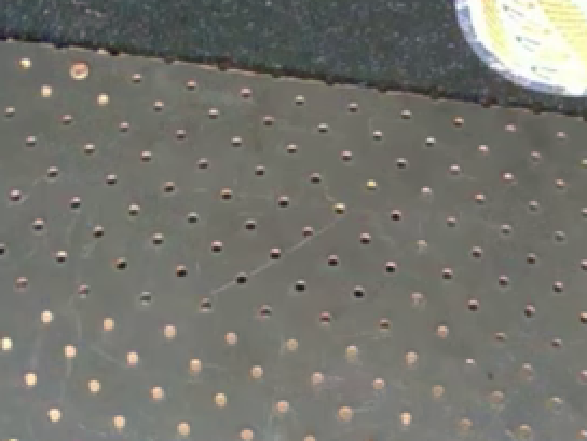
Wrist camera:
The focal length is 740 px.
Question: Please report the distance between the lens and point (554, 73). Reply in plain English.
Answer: It's roughly 27 centimetres from the lens.

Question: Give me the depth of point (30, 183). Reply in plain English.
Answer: 34 centimetres.

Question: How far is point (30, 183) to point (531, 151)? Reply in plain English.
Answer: That's roughly 23 centimetres.

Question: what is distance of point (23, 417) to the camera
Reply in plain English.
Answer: Roughly 31 centimetres.

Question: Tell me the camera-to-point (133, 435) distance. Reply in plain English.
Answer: Close to 30 centimetres.

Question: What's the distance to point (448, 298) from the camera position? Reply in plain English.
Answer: Roughly 32 centimetres.

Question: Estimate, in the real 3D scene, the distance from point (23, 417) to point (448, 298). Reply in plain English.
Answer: 18 centimetres or so.

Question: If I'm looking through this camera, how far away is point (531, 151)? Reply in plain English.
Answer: I'd say 35 centimetres.

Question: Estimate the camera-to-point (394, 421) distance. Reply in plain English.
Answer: It's about 30 centimetres away.

